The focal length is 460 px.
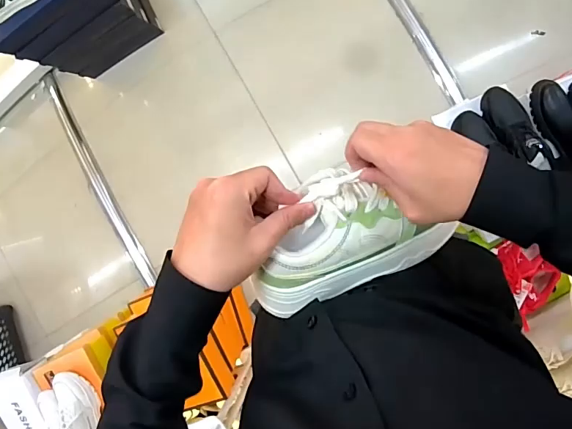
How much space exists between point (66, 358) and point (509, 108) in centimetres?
122.1

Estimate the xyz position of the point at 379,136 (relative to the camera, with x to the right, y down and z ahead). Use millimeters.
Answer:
(72, -62, 348)

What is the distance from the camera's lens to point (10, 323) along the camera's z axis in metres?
1.553

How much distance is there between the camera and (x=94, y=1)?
1015 millimetres

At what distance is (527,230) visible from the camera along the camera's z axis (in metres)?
0.313

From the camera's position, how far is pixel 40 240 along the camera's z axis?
5.309 feet

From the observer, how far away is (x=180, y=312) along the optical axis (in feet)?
1.059

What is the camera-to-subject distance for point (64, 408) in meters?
0.914

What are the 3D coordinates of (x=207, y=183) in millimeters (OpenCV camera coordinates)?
(-59, -23, 338)

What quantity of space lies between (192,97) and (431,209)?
1241 mm

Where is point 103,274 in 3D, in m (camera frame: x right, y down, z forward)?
(-0.668, 0.205, 1.557)

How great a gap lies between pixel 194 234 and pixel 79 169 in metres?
1.388

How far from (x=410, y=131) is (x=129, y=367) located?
0.964ft

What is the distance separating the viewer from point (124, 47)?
4.440ft

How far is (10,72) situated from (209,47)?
0.800 m

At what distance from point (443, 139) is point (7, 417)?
132.8cm

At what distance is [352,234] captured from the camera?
15.19 inches

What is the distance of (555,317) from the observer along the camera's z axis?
0.888m
